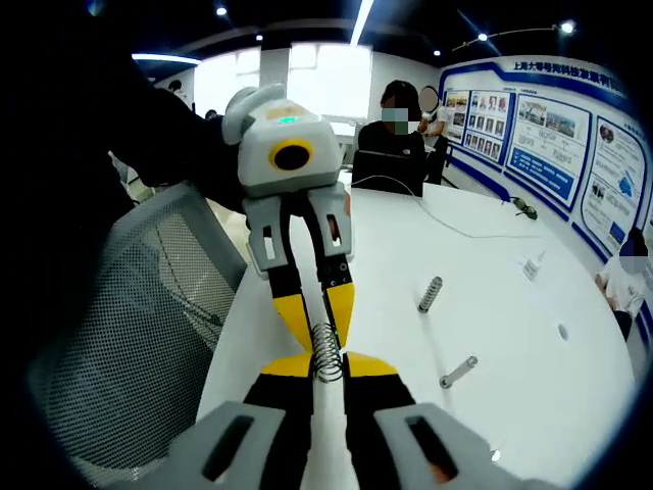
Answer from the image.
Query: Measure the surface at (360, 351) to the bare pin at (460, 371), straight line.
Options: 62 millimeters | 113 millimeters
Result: 113 millimeters
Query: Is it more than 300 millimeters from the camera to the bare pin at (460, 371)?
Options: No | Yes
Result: No
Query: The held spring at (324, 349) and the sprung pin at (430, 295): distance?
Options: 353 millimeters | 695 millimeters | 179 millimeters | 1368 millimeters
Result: 179 millimeters
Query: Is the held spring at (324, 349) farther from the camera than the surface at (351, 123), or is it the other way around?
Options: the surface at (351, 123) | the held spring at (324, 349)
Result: the surface at (351, 123)
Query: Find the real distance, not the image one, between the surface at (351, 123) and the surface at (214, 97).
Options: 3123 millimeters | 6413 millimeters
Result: 3123 millimeters
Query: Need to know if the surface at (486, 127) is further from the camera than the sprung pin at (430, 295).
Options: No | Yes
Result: Yes
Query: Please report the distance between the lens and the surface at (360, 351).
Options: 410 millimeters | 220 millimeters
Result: 220 millimeters
